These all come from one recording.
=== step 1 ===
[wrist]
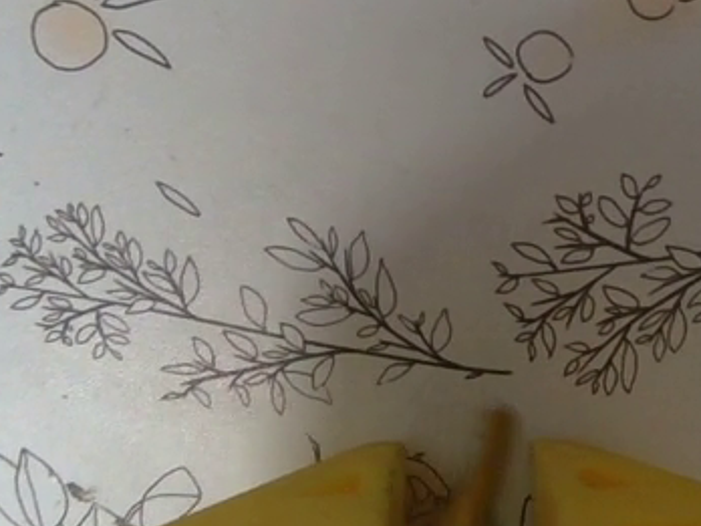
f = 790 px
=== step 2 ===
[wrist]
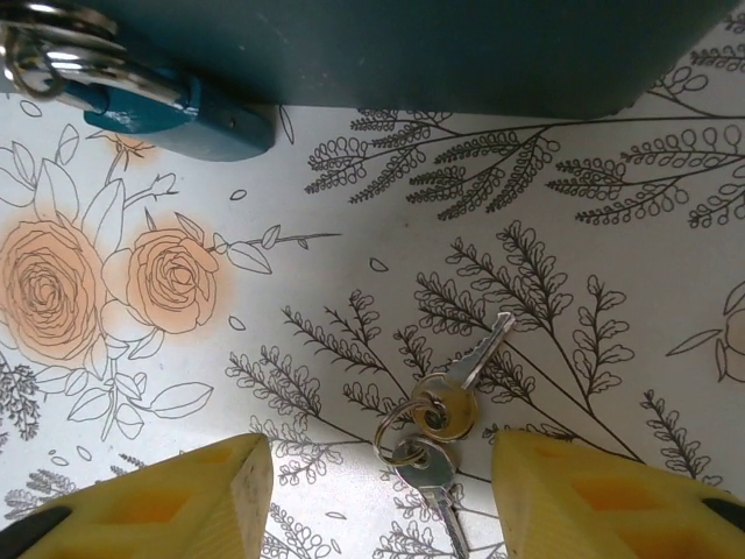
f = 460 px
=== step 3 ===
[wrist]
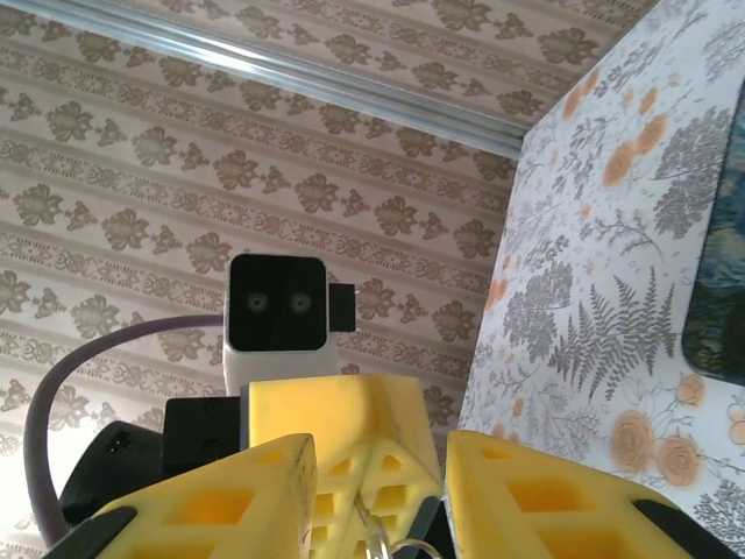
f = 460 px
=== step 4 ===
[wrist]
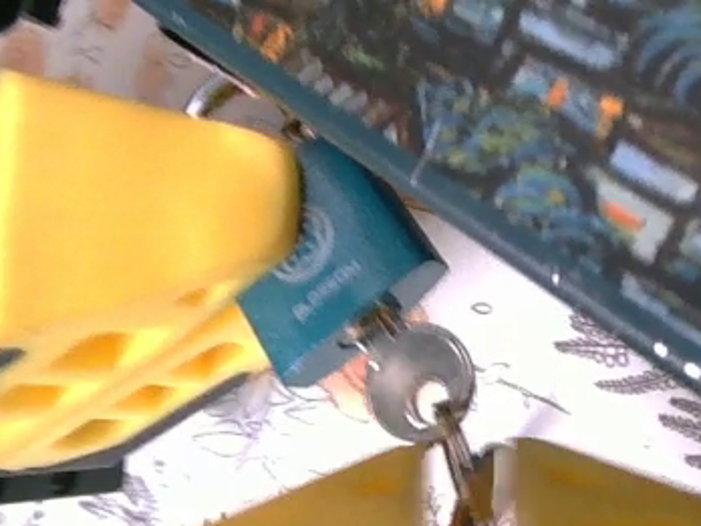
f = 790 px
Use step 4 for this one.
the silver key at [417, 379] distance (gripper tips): 0.013m.
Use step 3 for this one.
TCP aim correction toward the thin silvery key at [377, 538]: 0.001m left; 0.041m down.
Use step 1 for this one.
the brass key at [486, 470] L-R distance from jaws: 0.002m right.
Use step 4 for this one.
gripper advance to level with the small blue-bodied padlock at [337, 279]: 0.011m.
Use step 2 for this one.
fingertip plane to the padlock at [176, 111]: 0.011m.
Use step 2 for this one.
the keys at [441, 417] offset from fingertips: 0.013m right; 0.005m up; 0.004m forward.
